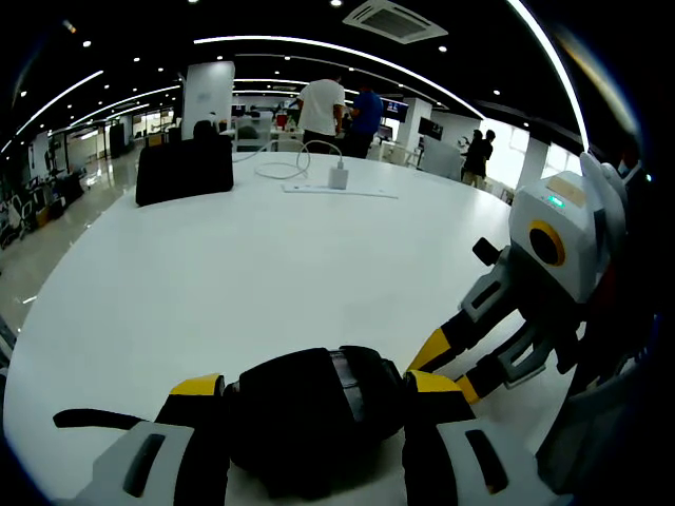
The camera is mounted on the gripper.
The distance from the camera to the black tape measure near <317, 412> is 0.058 metres.
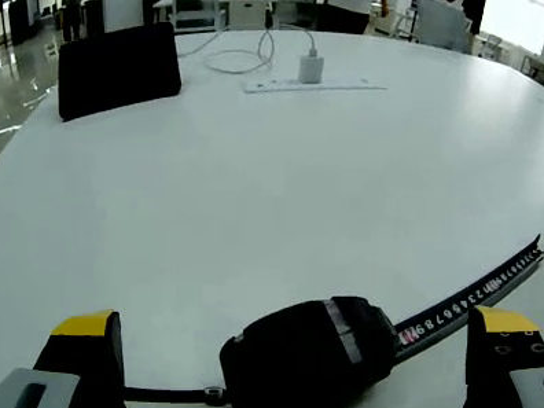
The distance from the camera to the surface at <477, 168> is 0.333 metres.
